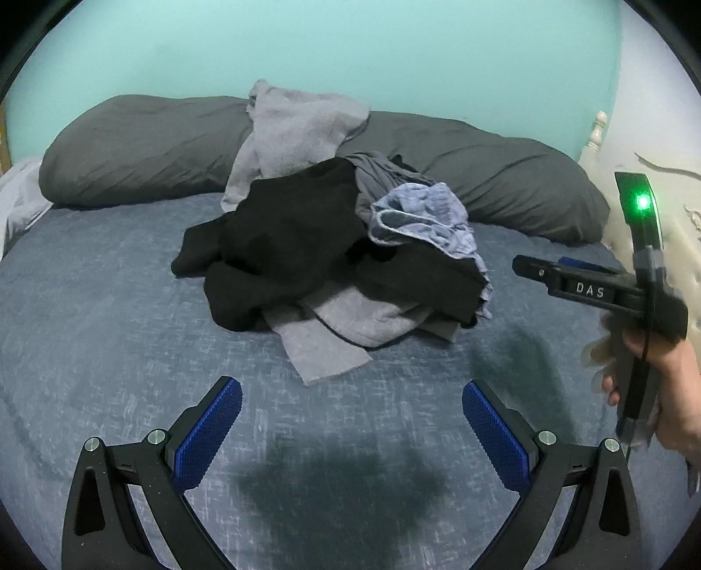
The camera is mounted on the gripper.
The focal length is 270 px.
the point at column 175, row 278 depth estimate: 313 mm
the point at column 362, row 260 depth (from camera): 310 mm
the point at column 550, row 211 or the point at column 390, row 229 in front: The point at column 390, row 229
depth at the point at column 306, row 358: 269 mm
camera range to the point at column 260, row 313: 295 mm
